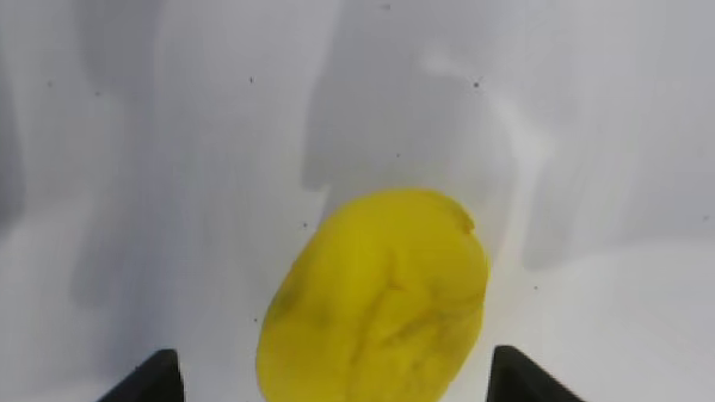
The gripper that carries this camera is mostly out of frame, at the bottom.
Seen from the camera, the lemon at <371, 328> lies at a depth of thirteen centimetres.
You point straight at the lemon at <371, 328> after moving one centimetre to the right and zero centimetres up.
